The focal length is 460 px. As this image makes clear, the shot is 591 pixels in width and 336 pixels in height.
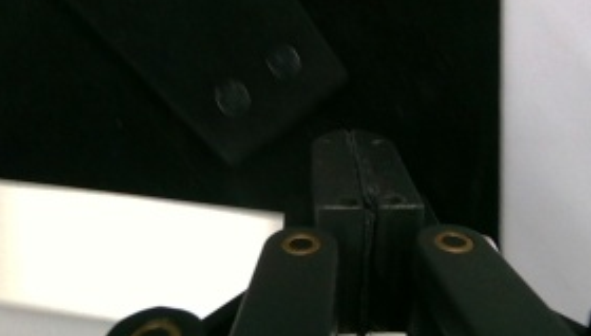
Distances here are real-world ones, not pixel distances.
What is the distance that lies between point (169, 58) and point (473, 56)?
0.274 ft

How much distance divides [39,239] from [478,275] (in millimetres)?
113

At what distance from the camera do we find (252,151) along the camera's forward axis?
0.10 metres

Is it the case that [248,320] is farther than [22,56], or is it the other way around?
[22,56]

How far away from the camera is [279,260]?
67mm

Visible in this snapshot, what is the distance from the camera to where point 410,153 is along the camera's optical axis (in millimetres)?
119

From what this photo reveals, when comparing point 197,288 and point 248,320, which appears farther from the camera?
point 197,288

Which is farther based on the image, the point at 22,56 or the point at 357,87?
the point at 22,56

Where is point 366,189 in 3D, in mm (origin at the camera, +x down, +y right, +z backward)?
(4, 12, -81)

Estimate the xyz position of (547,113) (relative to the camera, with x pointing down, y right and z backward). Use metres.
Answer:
(-0.015, 0.070, -0.124)

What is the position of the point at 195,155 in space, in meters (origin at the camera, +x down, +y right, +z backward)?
(-0.004, -0.027, -0.123)

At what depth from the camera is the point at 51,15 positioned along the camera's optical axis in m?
0.14

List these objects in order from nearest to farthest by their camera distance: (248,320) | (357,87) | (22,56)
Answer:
(248,320) → (357,87) → (22,56)

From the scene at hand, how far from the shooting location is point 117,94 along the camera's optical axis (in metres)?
0.13

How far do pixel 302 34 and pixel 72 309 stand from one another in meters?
0.09

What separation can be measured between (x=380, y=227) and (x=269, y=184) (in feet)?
0.11

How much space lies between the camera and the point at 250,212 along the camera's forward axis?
4.23 inches

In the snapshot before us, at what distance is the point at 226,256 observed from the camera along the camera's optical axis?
4.73 inches

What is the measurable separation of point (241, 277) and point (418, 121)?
0.06 meters

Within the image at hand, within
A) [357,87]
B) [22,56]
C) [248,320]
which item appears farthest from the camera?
[22,56]

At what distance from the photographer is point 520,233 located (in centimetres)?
11.9

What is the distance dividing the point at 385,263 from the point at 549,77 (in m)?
0.09

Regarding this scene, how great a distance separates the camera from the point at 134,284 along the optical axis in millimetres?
122
